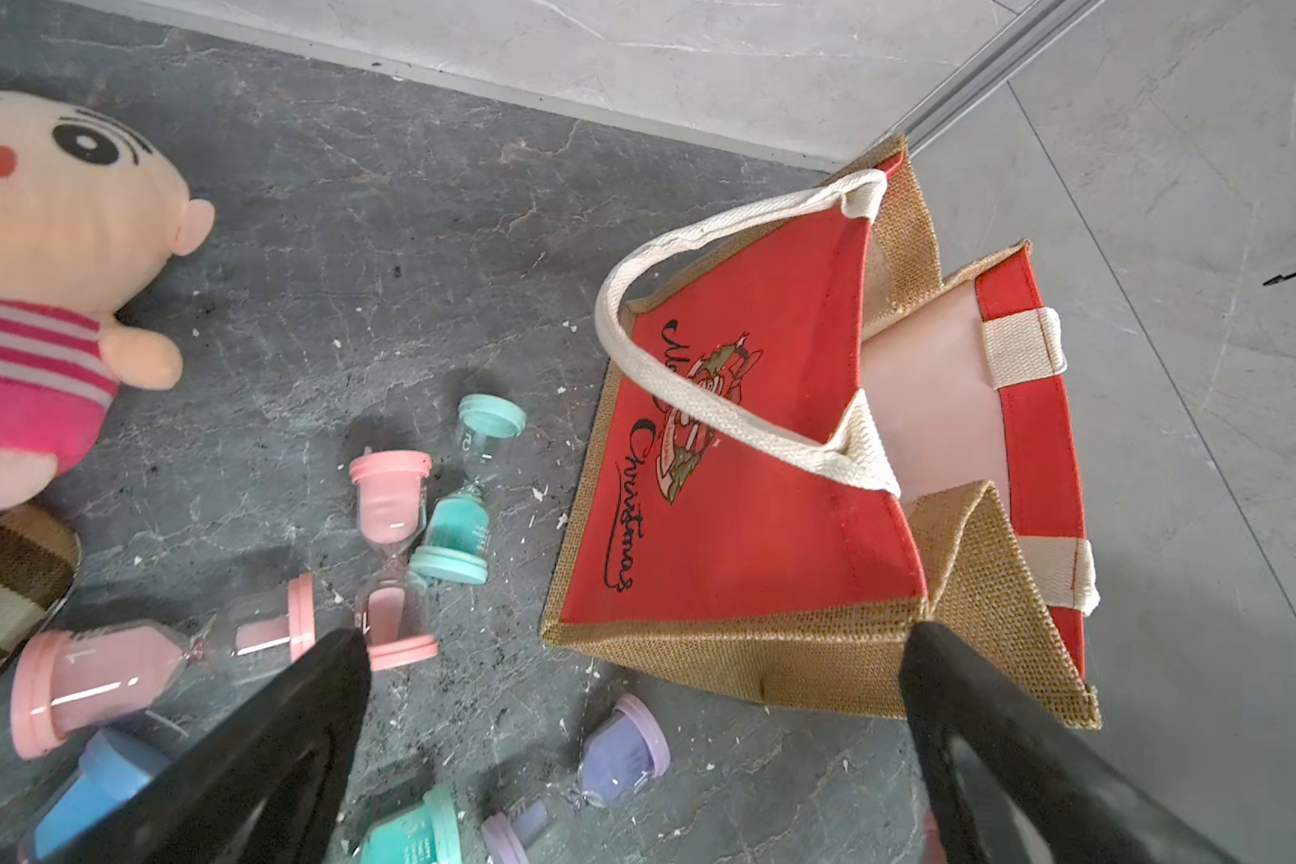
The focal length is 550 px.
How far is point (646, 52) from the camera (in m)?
0.53
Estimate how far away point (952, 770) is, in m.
0.08
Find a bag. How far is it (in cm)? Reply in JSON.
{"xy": [749, 574], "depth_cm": 23.8}
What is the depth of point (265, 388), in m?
0.33
